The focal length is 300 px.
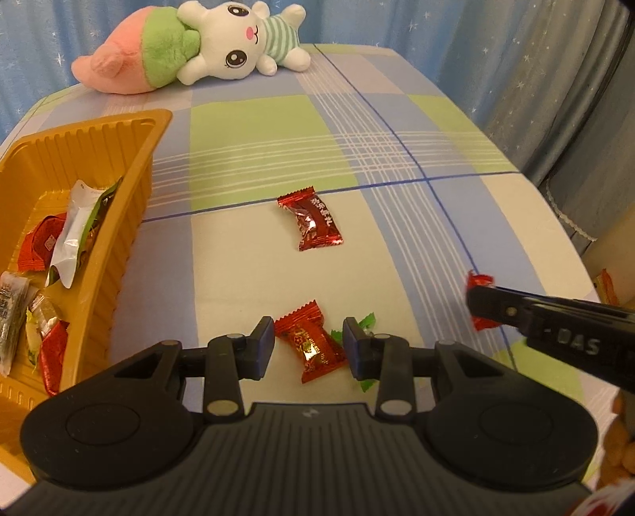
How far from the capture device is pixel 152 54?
0.27m

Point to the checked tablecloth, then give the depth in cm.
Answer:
[397, 245], 22.7 cm

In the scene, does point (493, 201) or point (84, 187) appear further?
point (493, 201)

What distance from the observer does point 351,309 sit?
19.6 centimetres

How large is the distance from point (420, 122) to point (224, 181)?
251 millimetres

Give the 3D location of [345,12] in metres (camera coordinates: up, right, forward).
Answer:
(0.498, 0.073, 0.466)

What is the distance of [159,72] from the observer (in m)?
0.29

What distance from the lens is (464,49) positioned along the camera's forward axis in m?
0.58

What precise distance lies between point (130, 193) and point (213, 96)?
247 millimetres

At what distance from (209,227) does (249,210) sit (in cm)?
3.5

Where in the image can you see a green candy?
(366, 324)

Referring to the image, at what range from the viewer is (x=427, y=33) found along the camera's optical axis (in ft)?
1.87

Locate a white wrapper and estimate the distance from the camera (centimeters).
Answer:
(75, 233), 17.7 centimeters

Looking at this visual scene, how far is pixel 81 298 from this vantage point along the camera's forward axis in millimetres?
115

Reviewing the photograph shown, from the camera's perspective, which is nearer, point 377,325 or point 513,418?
point 513,418

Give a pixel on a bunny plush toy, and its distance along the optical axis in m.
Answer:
[238, 52], 0.316 m

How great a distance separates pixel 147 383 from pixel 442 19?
2.855 feet

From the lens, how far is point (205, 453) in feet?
0.15

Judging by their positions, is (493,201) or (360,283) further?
(493,201)

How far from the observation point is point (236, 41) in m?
0.30

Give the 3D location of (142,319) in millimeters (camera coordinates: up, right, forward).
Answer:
(-47, -116, 178)

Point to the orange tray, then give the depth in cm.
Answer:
[131,221], 18.8 cm
